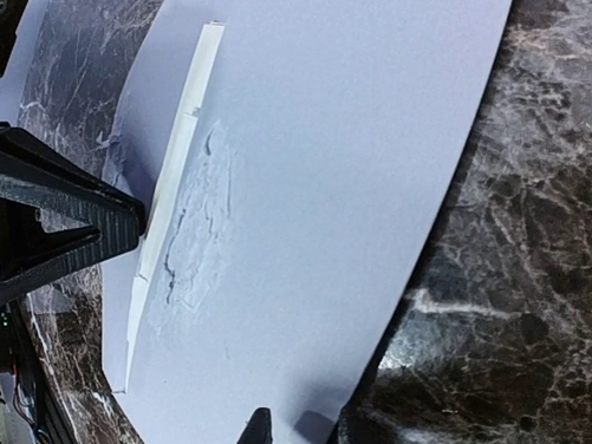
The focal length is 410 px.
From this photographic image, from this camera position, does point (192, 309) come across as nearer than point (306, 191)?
No

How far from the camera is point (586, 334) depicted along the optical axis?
0.061 m

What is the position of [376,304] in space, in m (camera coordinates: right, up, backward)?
(0.018, -0.019, -0.090)

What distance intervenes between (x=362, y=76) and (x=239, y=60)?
49 millimetres

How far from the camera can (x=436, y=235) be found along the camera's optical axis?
3.26 inches

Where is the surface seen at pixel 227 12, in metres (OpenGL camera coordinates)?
(-0.025, 0.075, -0.131)

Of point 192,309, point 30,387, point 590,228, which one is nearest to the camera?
point 590,228

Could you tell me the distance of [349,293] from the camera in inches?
3.73

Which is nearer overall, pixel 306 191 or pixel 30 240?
pixel 306 191

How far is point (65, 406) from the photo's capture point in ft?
0.840

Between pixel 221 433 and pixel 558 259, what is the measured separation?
0.116m

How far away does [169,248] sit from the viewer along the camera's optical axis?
0.471ft

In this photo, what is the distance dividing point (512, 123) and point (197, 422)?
137 mm

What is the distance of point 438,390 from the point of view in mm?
80

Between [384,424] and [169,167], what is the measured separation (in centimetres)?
11.4

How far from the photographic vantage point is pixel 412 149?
0.086 meters

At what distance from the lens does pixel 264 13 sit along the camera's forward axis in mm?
118

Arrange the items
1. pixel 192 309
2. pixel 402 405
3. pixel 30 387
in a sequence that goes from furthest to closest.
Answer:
1. pixel 30 387
2. pixel 192 309
3. pixel 402 405

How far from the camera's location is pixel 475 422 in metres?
0.074

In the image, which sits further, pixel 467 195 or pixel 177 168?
pixel 177 168

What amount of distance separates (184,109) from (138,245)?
0.056 m

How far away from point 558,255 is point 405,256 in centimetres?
3.3

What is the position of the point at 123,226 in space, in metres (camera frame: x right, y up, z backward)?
(-0.066, -0.002, -0.145)
